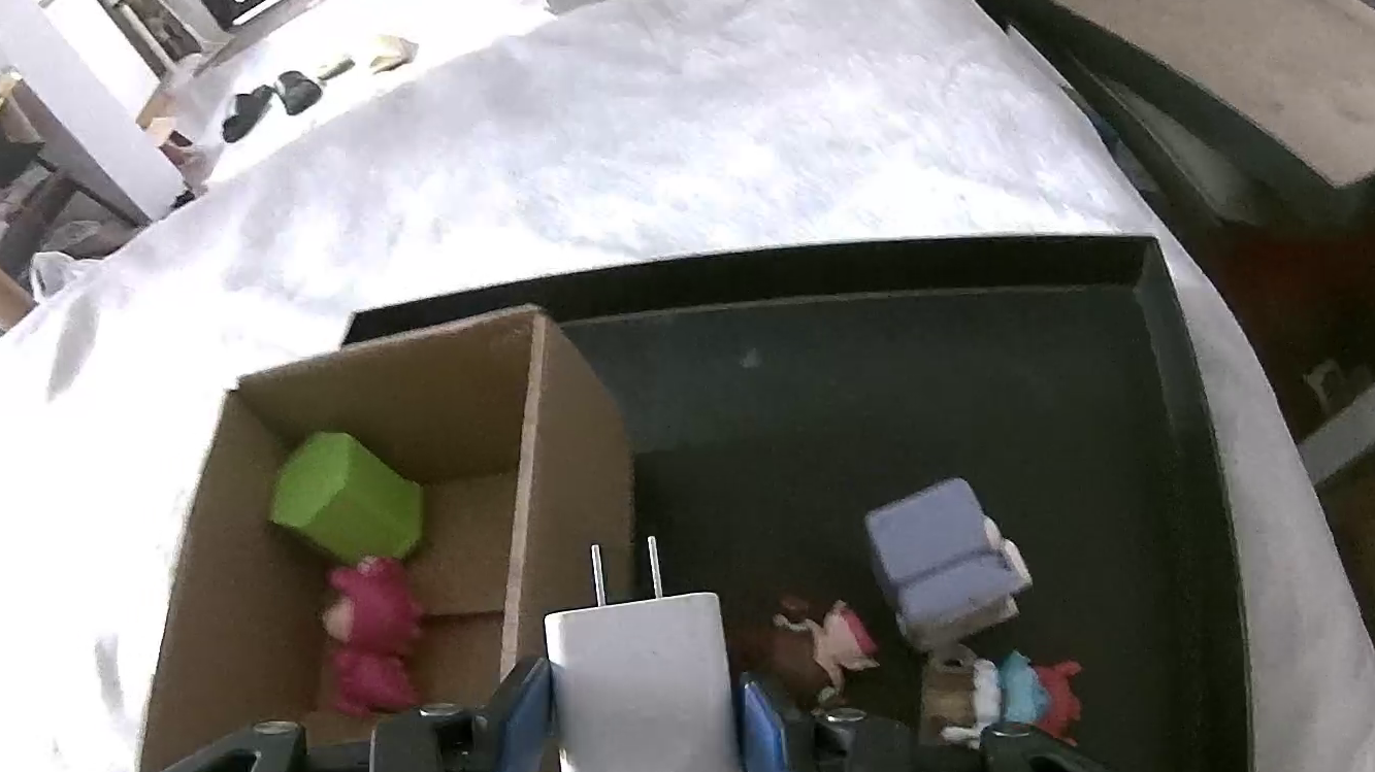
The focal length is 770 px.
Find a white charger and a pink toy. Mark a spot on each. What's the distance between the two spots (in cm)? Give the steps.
White charger: at (644, 691), depth ~ 12.5 cm
Pink toy: at (374, 612), depth ~ 29.0 cm
Offset in the image plane ~ 10.7 cm
Depth offset = 29.0 - 12.5 = 16.5 cm
Straight-line distance = sqrt(offset in the image plane**2 + depth offset**2) = sqrt(10.7**2 + 16.5**2) = 19.7 cm
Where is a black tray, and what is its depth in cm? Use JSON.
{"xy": [792, 389], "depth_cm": 31.8}
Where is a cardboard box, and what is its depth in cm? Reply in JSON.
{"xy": [489, 412], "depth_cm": 29.5}
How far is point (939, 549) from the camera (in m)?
0.230
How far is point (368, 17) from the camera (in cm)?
194.5
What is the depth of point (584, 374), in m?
0.266
